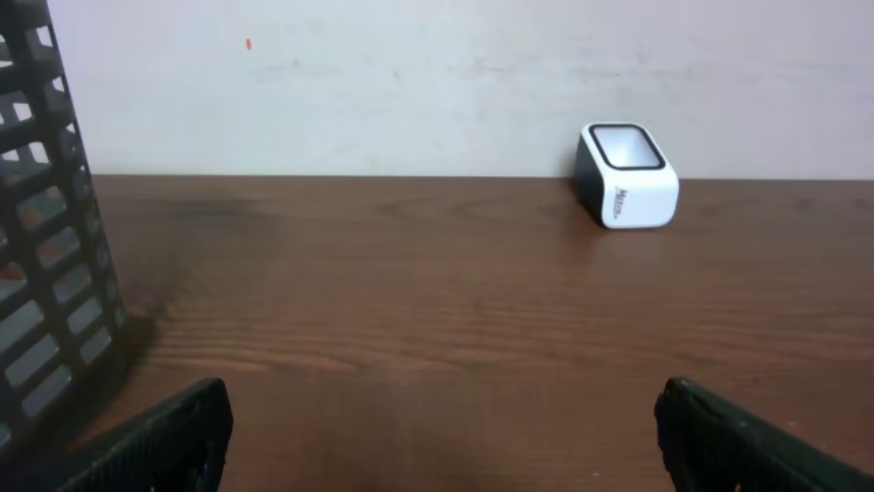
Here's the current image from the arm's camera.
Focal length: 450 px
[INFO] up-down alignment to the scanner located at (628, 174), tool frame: down 0.068 m
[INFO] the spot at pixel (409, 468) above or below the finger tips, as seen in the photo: below
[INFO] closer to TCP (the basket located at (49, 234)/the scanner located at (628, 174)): the basket
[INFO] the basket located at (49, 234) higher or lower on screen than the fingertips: higher
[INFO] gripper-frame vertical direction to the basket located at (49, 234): down
